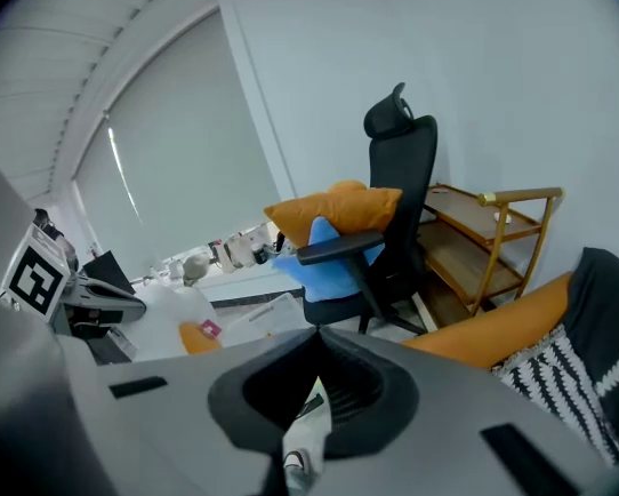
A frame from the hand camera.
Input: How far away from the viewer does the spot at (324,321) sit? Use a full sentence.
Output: Looking through the camera, the spot at (324,321) is about 60.9 cm away.
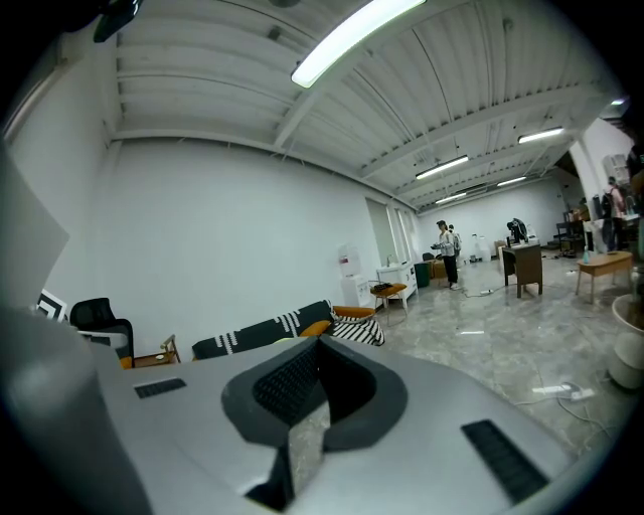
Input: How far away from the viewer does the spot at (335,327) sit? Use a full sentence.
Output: Looking through the camera, the spot at (335,327) is about 159.0 cm away.
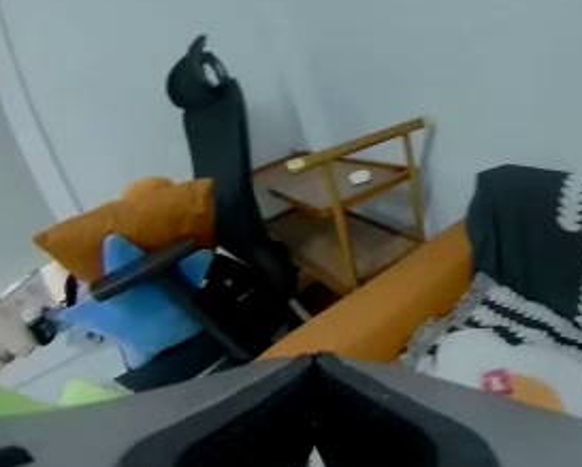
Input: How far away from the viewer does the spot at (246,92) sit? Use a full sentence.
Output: Looking through the camera, the spot at (246,92) is about 116.3 cm away.
